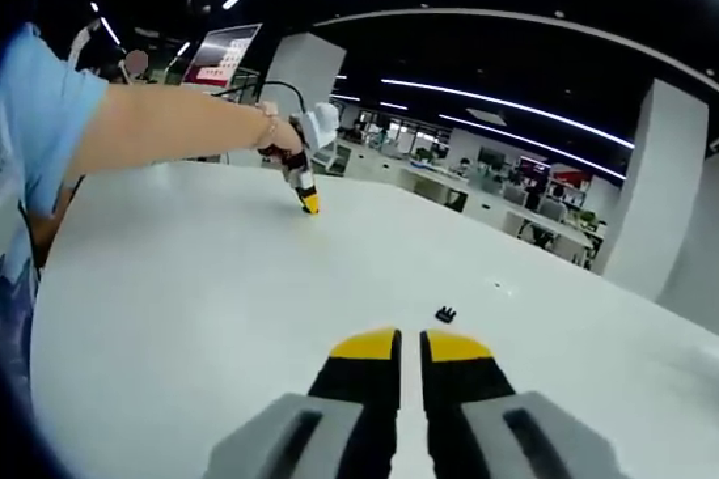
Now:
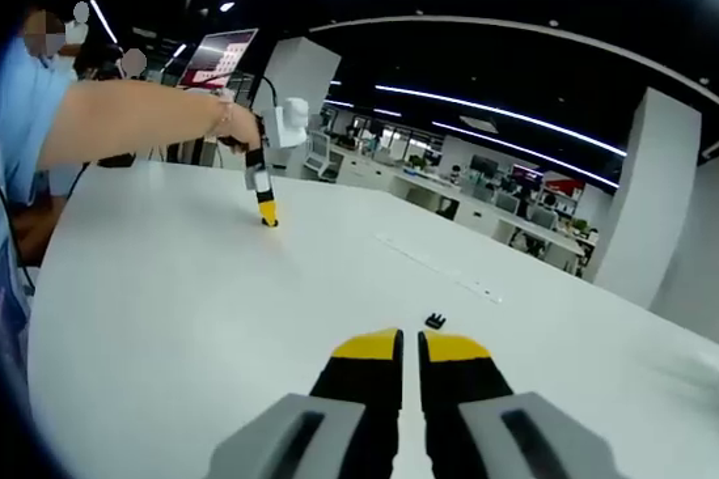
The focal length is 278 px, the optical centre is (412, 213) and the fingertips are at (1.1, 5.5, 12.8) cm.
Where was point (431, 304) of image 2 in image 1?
[440, 297]
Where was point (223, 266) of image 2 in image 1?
[233, 265]
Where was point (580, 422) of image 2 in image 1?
[583, 421]
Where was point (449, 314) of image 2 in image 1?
[458, 308]
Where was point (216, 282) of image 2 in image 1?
[227, 281]
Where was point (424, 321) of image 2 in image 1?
[435, 314]
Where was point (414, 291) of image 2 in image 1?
[423, 284]
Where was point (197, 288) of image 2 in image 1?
[208, 288]
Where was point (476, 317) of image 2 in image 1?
[486, 310]
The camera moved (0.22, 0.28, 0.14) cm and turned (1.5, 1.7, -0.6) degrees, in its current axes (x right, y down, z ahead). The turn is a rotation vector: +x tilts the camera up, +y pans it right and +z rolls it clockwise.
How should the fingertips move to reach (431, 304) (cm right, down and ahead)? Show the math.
Same point in image 1: (440, 297)
Lens distortion: small
Without the rotation = (440, 297) rotated by (-1.5, -1.7, 0.6) degrees = (431, 305)
Disparity in y = 305 - 304 = 1 px, too small to triangulate
Estimated depth ≈ 36.0 cm
Right of the camera ≈ 2.6 cm
Down from the camera ≈ 12.3 cm
Offset = (right, down, depth) - fingertips = (2.6, 12.3, 36.0) - (1.1, 5.5, 12.8) = (1.5, 6.8, 23.2) cm
Between the fingers? no
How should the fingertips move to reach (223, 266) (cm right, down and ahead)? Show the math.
Same point in image 1: (233, 265)
Lens distortion: too large to triangulate
Estimated depth ≈ 25.3 cm
Right of the camera ≈ -21.1 cm
Down from the camera ≈ 5.9 cm
Offset = (right, down, depth) - fingertips = (-21.1, 5.9, 25.3) - (1.1, 5.5, 12.8) = (-22.2, 0.4, 12.5) cm
Between the fingers? no
